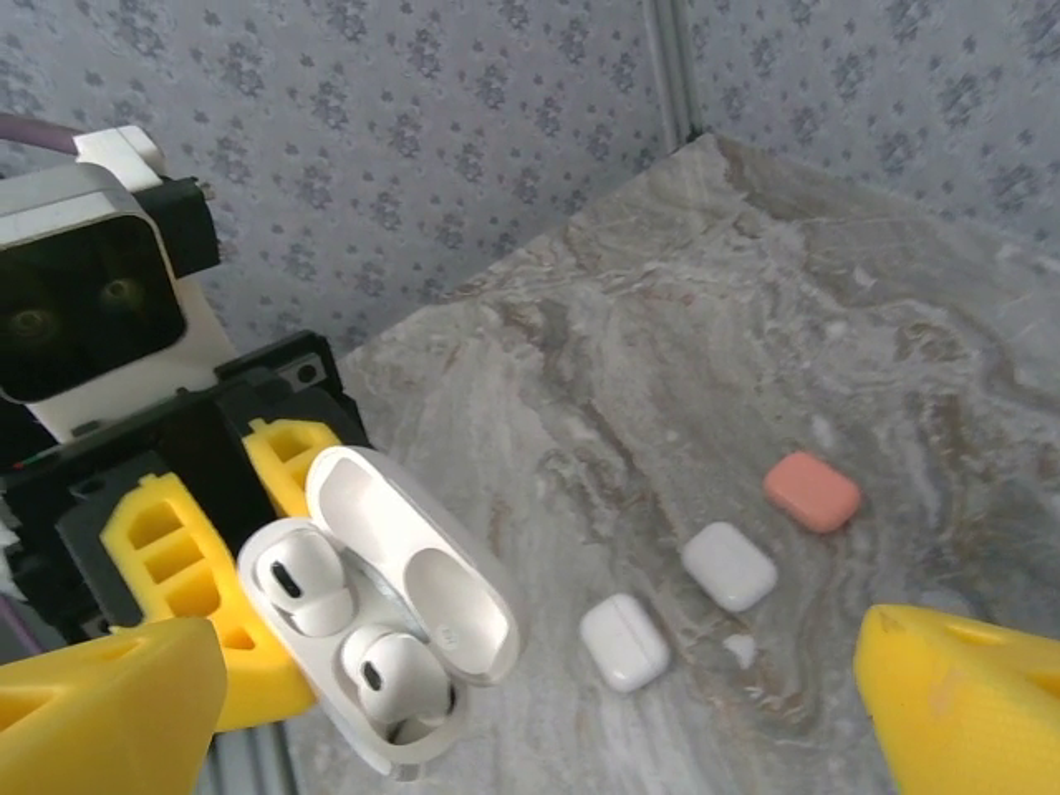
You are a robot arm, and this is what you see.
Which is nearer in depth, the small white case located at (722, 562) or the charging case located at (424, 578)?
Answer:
The charging case.
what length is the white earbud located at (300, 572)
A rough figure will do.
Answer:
2 cm.
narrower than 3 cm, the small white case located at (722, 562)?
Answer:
Nope.
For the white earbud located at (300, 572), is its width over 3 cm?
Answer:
Nope.
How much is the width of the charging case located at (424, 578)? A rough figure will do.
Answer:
5 cm.
